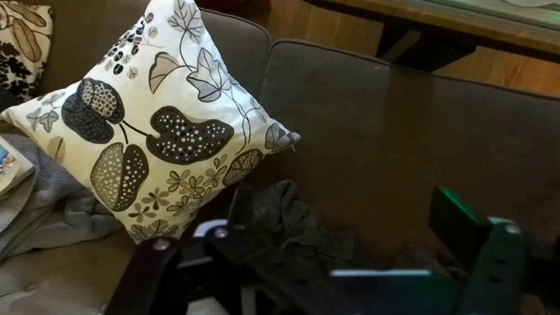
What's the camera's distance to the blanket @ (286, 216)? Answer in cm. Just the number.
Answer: 75.3
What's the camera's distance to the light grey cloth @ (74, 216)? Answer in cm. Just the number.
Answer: 78.1
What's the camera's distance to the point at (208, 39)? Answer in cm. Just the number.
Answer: 67.4
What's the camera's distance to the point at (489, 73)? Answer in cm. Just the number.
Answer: 121.4
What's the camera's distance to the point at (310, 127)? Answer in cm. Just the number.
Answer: 79.2
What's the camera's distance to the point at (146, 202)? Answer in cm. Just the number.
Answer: 65.4
